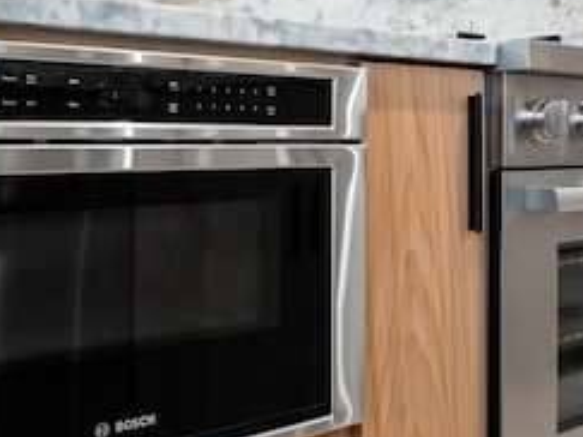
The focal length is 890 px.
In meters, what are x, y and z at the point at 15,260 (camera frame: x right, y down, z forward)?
(-0.25, 0.04, 0.86)

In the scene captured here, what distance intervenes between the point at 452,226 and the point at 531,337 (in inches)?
8.5

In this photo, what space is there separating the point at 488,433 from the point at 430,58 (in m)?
0.52

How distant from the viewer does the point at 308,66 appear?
40.3 inches

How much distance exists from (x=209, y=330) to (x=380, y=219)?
257 mm

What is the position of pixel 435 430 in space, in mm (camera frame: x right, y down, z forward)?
(190, 277, 1174)

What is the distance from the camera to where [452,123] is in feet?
3.87

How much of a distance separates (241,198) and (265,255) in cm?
7

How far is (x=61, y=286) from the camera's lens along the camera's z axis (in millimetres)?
886

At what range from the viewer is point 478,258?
1209 mm

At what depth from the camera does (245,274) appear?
1012mm

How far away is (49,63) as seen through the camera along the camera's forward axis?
848mm

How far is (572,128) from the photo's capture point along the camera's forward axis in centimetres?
127

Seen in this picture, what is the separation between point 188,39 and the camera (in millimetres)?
934

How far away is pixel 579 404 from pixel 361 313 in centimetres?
47

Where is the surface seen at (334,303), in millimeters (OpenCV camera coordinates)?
(53, 99, 1061)

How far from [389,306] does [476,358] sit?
0.58 feet

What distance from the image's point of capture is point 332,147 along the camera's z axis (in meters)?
1.05
